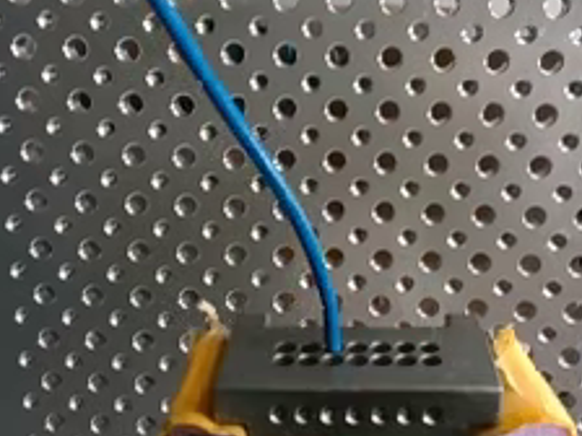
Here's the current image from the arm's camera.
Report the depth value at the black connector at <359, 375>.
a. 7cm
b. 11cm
b
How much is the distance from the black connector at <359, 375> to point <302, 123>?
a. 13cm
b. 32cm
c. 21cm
c
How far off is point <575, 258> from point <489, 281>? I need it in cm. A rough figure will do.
4cm
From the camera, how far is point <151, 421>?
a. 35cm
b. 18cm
a
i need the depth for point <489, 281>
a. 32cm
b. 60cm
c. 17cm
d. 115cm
a
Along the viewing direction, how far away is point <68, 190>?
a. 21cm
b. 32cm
b
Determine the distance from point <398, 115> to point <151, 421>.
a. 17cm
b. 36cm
a
